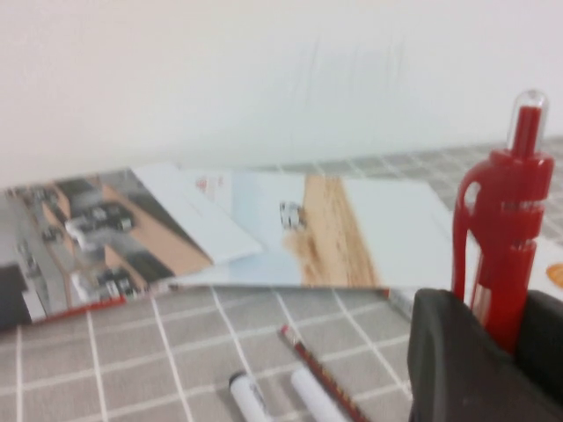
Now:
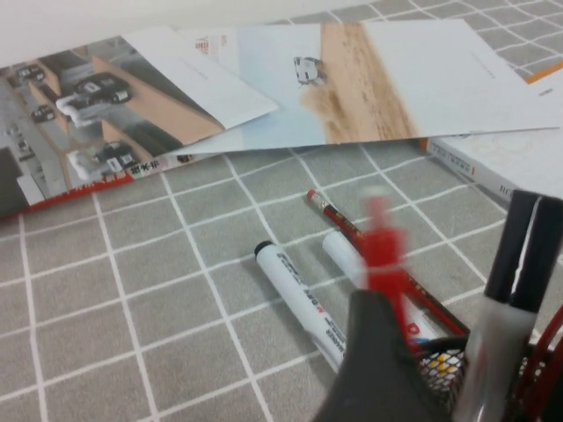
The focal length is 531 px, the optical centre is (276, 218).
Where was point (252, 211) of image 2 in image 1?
[230, 341]
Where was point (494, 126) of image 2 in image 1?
[447, 283]
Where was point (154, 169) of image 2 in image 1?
[146, 293]
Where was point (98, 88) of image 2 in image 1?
[105, 215]
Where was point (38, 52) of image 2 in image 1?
[54, 176]
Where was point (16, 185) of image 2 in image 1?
[21, 299]
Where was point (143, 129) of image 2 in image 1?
[142, 257]
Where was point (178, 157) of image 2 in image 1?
[169, 286]
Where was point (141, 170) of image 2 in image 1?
[134, 293]
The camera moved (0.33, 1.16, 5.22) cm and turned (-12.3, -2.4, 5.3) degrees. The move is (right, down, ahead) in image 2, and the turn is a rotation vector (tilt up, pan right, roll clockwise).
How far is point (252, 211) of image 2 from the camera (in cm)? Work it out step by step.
In image 1: (230, 341)
Lens distortion: small
Corrected for the turn = (230, 341) rotated by (12.3, 2.4, -5.3) degrees = (259, 227)
Shift in y = 227 - 211 = 16 px
Pixels from centre = 227 - 218 = 9 px
Depth = (focal length · move down - pixels from centre · move ahead) / shift = (531 · 1.16 - 9 · 5.22) / 16 = (615.96 - 46.98) / 16 = 568.98 / 16 = 35.6 cm
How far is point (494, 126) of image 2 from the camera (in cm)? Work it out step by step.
In image 1: (447, 283)
Lens distortion: small
Corrected for the turn = (447, 283) rotated by (12.3, 2.4, -5.3) degrees = (472, 151)
Shift in y = 151 - 126 = 25 px
Pixels from centre = 151 - 218 = -67 px
Depth = (focal length · move down - pixels from centre · move ahead) / shift = (531 · 1.16 - (-67) · 5.22) / 25 = (615.96 - (-349.74)) / 25 = 965.7 / 25 = 38.6 cm
